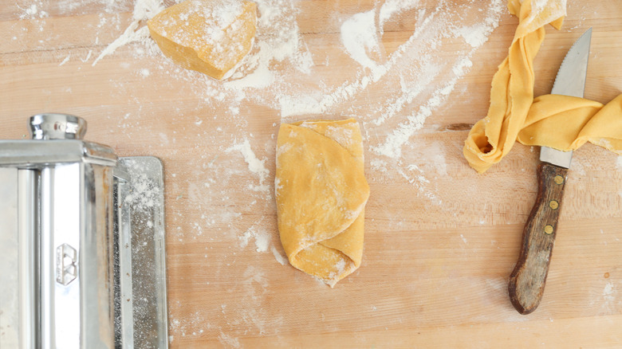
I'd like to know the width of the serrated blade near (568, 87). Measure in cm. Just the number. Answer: 2.3
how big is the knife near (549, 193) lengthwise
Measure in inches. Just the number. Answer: 8.8
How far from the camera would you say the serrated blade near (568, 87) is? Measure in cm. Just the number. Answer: 43.0
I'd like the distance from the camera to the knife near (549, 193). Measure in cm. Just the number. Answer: 42.4
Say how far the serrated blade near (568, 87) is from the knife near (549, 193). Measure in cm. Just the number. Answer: 8.5
